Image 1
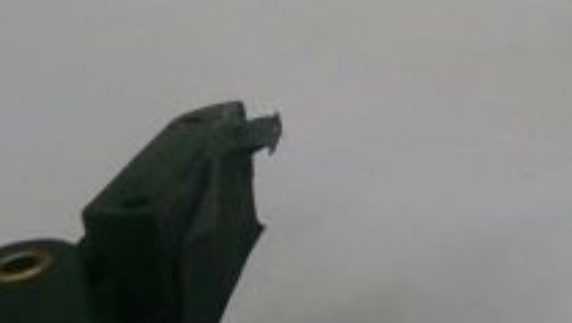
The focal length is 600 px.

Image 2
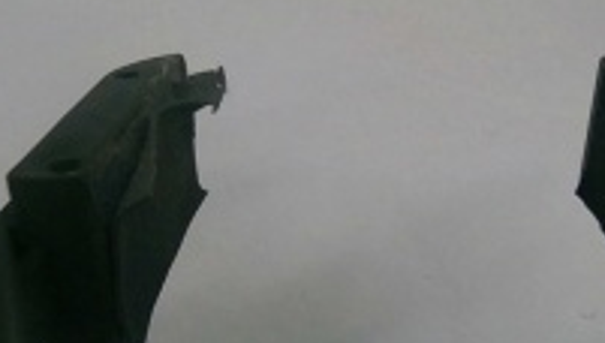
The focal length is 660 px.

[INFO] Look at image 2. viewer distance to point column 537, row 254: 0.154 m.
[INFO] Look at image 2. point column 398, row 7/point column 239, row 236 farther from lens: Point column 398, row 7.
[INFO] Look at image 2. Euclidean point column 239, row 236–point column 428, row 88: 0.071 m.
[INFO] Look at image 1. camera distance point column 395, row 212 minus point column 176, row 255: 0.080 m.
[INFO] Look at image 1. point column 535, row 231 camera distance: 0.156 m.
